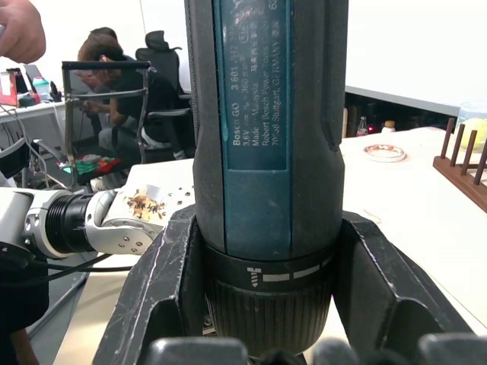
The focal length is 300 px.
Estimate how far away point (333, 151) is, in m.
0.067
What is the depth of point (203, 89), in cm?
6.4
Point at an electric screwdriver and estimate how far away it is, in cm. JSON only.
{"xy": [268, 57], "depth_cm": 5.9}
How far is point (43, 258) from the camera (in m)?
0.288
